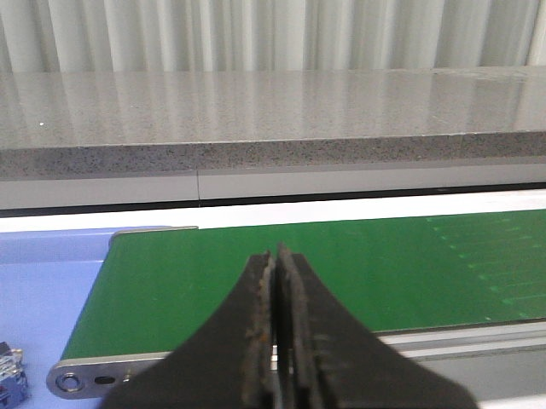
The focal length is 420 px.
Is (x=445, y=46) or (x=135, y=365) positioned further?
(x=445, y=46)

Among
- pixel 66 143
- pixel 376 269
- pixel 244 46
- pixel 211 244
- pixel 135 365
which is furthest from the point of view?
pixel 244 46

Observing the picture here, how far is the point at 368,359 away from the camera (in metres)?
0.067

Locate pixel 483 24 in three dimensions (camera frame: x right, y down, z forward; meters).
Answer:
(0.514, -0.396, 1.034)

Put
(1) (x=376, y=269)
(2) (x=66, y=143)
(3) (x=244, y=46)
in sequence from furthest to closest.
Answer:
(3) (x=244, y=46), (2) (x=66, y=143), (1) (x=376, y=269)

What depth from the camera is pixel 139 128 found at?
0.607m

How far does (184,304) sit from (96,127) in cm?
39.8

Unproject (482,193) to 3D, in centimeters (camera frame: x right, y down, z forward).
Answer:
(29.4, 1.2, 59.3)

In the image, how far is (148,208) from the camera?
1.926 feet

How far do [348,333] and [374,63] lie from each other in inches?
41.92

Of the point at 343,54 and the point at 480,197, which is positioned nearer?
the point at 480,197

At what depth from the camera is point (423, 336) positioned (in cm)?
27.1

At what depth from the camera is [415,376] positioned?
6.2 centimetres

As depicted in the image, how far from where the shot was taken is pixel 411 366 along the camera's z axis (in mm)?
65

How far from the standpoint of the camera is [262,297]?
3.73 inches

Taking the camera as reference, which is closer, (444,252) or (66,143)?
(444,252)

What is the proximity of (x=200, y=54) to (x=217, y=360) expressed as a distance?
40.99 inches

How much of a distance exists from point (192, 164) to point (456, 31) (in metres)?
0.838

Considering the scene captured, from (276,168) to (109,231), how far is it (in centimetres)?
23.2

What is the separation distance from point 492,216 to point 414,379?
38.6 cm

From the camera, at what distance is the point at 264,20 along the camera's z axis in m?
1.022

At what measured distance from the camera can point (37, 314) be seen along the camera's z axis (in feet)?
1.267

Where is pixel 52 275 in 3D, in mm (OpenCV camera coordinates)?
(-230, 94, 438)
